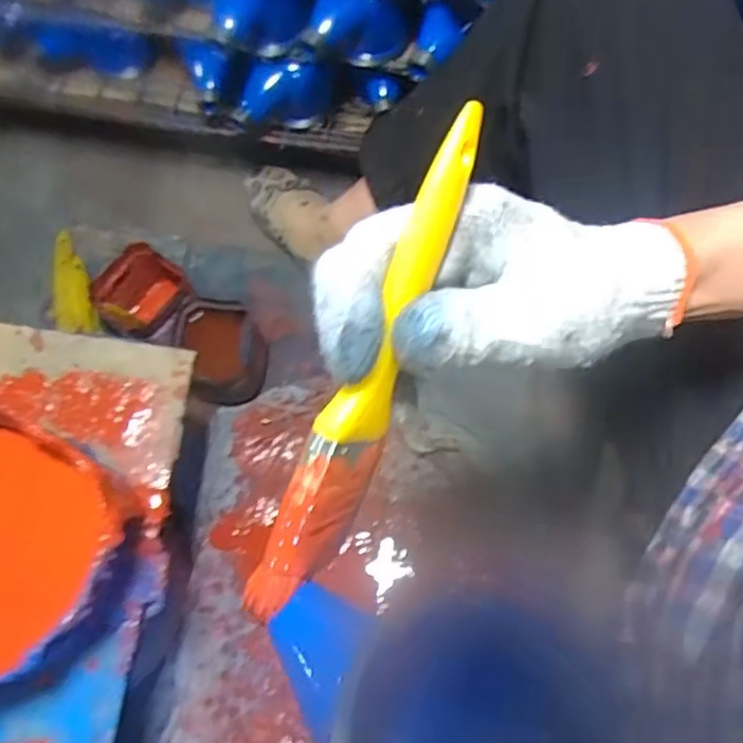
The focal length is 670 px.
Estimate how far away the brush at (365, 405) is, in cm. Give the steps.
Edges: (482, 104), (261, 622)
Real span across the view: about 19.1 cm
Span in pixels = sqrt((482 - 261)^2 + (622 - 104)^2) = 563 px
Distance = focal length * real span / span in pixels = 670 * 19.1 / 563 = 22.7 cm
